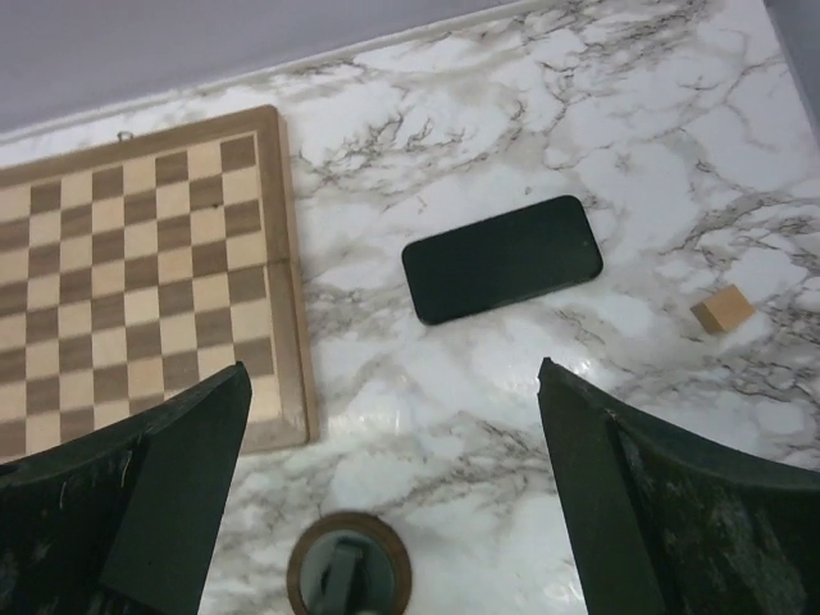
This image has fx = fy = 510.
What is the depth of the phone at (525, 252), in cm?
39.4
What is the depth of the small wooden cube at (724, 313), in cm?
34.0
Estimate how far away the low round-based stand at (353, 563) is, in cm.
37.9
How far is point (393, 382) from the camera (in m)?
0.394
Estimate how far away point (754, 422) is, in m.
0.352
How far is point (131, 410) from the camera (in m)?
0.394
